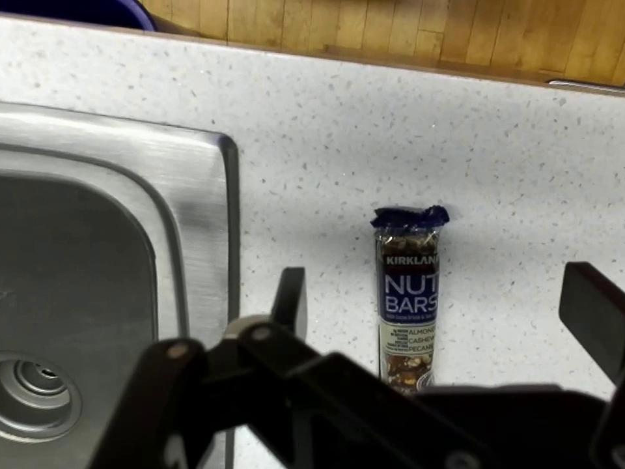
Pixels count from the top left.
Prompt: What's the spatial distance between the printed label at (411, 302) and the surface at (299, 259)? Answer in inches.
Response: 2.7

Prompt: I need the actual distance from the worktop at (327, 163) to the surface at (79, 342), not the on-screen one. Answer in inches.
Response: 13.2

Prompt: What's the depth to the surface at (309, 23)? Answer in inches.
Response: 42.1

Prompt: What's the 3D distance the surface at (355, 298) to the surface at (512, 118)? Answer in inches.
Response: 5.3

